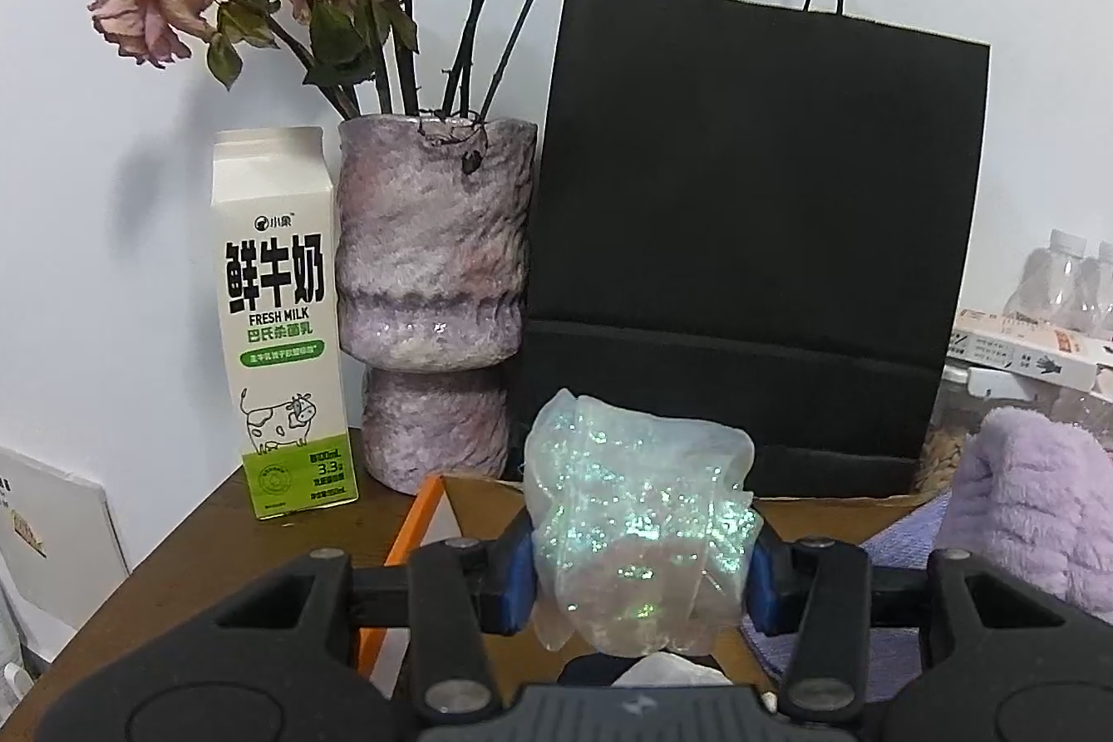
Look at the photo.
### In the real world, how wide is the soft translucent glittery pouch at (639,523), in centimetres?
4.7 centimetres

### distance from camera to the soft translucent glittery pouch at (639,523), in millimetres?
123 millimetres

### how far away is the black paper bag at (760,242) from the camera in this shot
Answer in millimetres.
336 millimetres

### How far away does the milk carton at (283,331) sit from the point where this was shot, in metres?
0.308 metres

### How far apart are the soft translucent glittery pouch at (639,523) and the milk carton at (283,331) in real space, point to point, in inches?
11.0 inches

